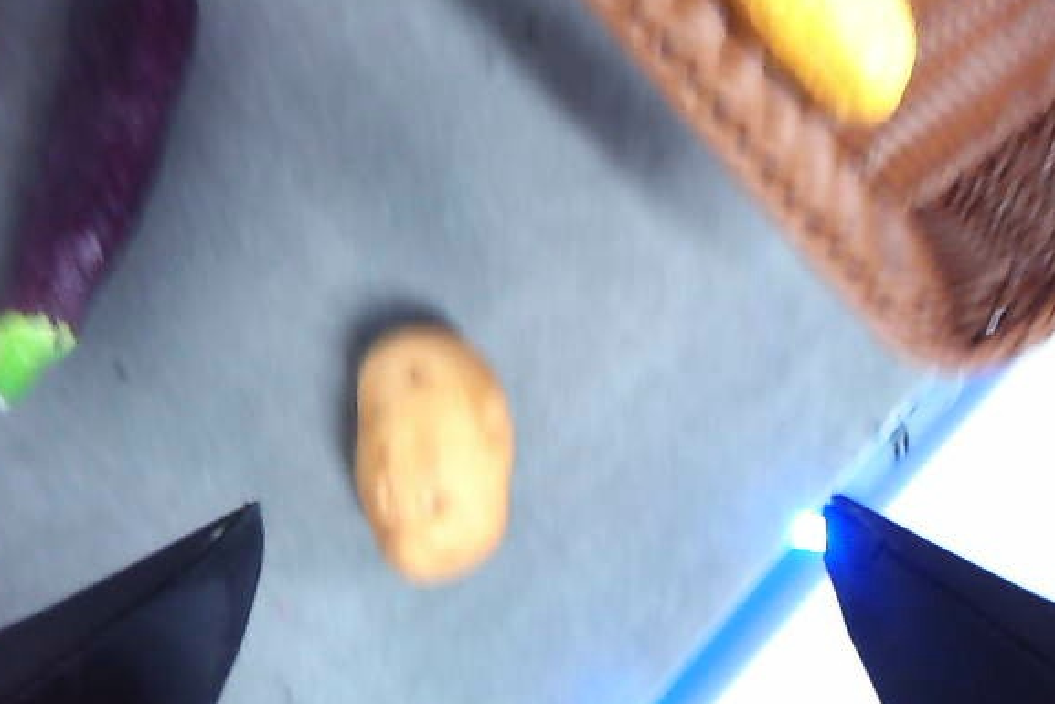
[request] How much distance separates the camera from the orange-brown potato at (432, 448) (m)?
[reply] 0.290 meters
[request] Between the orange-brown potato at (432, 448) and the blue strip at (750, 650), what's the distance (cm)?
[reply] 19.2 centimeters
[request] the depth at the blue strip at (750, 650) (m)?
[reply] 0.383 meters
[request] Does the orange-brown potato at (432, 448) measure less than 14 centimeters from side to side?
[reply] Yes
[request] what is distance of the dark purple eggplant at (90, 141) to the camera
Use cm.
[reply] 28.5 centimeters
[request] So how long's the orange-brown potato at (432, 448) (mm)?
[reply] 94 millimeters
